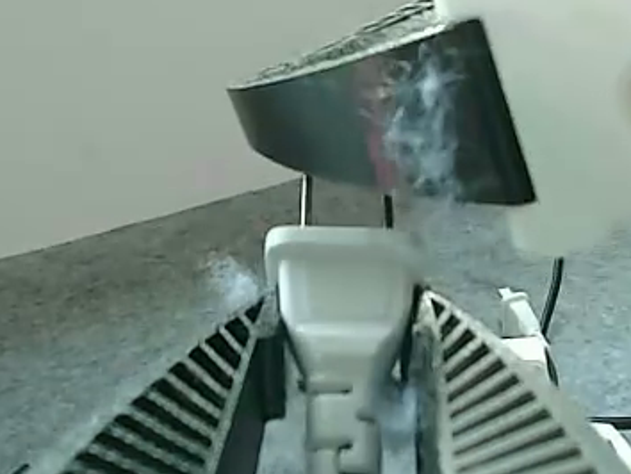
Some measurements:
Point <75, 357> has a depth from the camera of 40cm.
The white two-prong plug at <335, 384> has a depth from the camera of 12cm.
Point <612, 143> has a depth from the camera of 10cm.
